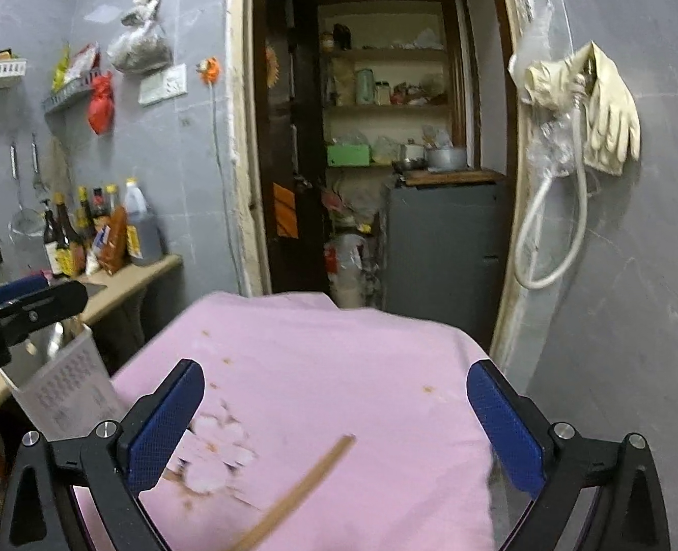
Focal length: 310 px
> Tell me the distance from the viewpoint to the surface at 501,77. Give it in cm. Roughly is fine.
That's 102 centimeters.
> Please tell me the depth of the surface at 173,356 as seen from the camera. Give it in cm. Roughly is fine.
Its depth is about 40 centimeters.
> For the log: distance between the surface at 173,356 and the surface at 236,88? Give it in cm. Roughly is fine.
My estimate is 63 centimeters.
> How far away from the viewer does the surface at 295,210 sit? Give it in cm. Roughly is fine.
Close to 156 centimeters.
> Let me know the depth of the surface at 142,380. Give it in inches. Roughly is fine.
Roughly 14 inches from the viewpoint.
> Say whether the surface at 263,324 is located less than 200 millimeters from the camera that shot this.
nope
